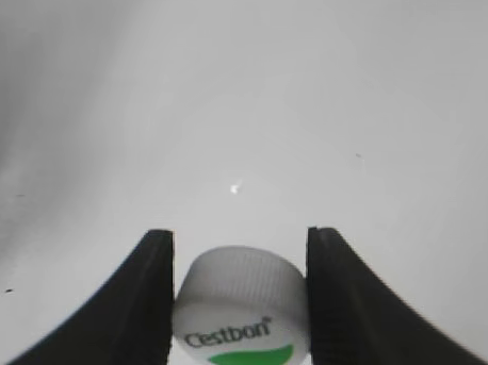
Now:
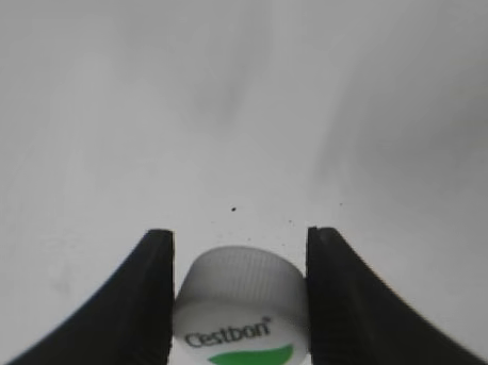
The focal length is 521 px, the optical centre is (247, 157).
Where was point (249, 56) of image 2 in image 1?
[392, 63]
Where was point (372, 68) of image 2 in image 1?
[468, 81]
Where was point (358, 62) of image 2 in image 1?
[460, 76]
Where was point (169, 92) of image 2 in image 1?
[337, 77]
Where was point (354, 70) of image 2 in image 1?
[456, 81]
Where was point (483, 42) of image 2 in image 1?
out of view
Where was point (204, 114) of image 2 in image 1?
[355, 94]
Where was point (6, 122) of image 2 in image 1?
[230, 81]
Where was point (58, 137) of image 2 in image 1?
[260, 95]
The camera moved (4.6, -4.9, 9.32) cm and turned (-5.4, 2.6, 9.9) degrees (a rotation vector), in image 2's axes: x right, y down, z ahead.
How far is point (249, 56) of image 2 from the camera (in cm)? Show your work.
Match in image 1: (392, 63)
Lens distortion: small
Without the rotation = (392, 63) rotated by (5.4, -2.6, -9.9) degrees = (347, -9)
Disparity in x = 347 − 249 = 98 px
Pixels from centre = 347 − 247 = 100 px
Depth = (focal length × move right − pixels from centre × move ahead) / disparity = (521 × 4.6 − 100 × 9.32) / 98 = (2396.6 − 932) / 98 = 1464.6 / 98 = 14.9 cm
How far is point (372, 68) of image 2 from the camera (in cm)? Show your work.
Match in image 1: (468, 81)
Lens distortion: small
Without the rotation = (468, 81) rotated by (5.4, -2.6, -9.9) degrees = (425, -3)
Disparity in y = -3 − 68 = -71 px
Pixels from centre = -3 − 157 = -160 px
Depth = (focal length × move down − pixels from centre × move ahead) / disparity = (521 × (-4.9) − (-160) × 9.32) / (-71) = (-2552.9 − (-1491.2)) / (-71) = -1061.7 / (-71) = 15.0 cm
